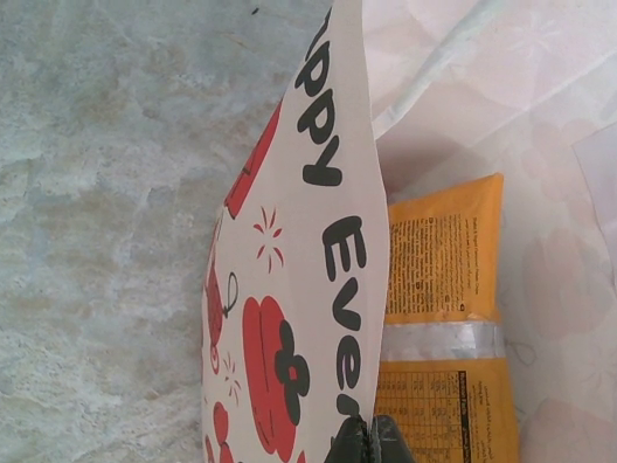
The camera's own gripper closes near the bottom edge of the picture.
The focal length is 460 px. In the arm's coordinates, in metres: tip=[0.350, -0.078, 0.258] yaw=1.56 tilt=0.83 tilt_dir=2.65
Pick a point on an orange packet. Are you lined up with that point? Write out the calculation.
Orange packet: pixel (445, 352)
Going straight down, the gripper lands at: (316, 429)
Gap right in the image ~ 0.082 m
Gap up in the image ~ 0.027 m
Image right, in the arm's axes = (cos(yaw), sin(yaw)) = (cos(1.56), sin(1.56)) = (0.011, 1.000)
Image up, in the arm's axes = (-sin(yaw), cos(yaw)) = (-1.000, 0.011)
Move = gap right * image right + gap up * image up = 0.082 * (0.011, 1.000) + 0.027 * (-1.000, 0.011) = (-0.026, 0.082) m
New position = tip + move = (0.350, -0.078) + (-0.026, 0.082) = (0.324, 0.004) m
Length of the move = sqrt((-0.026)**2 + 0.082**2) = 0.086 m
Lined up (within 0.02 m)? 0.086 >= 0.02, so no
